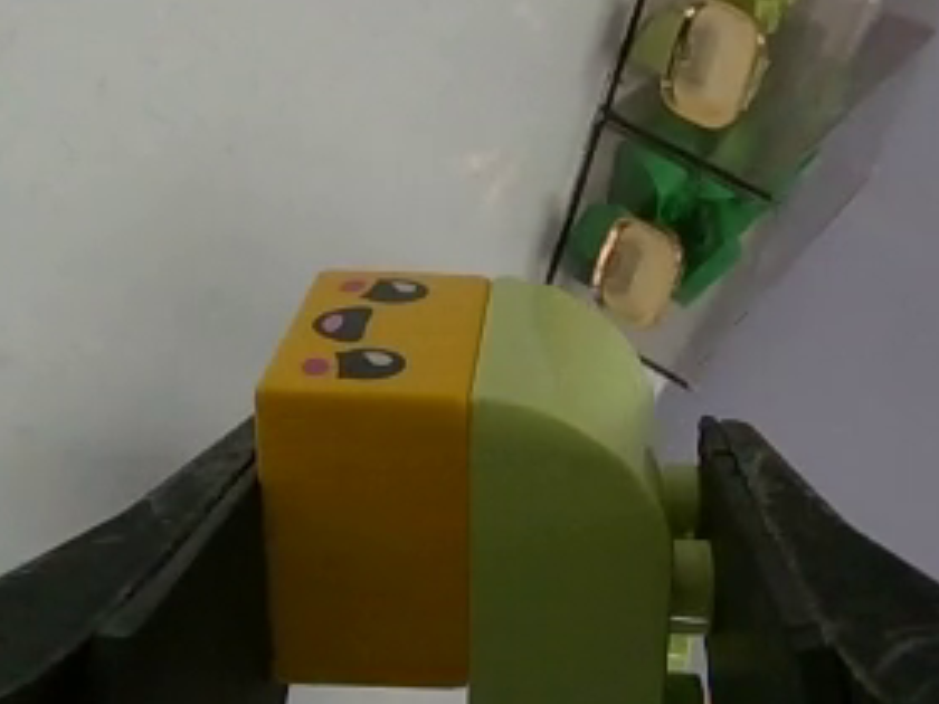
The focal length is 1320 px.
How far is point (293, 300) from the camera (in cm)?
31.4
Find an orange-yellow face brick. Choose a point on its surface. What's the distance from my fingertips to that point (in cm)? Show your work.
Where the fingertips would meet: pixel (501, 446), depth ≈ 14.9 cm
Orange-yellow face brick: pixel (360, 403), depth ≈ 11.9 cm
Forward = object depth - fingertip depth = 11.9 - 14.9 = -3.0 cm
Right of the fingertips ≈ -1.2 cm
Down from the fingertips ≈ -0.7 cm
Total distance = √(forward² + right² + down²) = √((-3.0)² + (-1.2)² + (-0.7)²) = 3.3 cm
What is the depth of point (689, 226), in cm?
44.1
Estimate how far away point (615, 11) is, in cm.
40.6
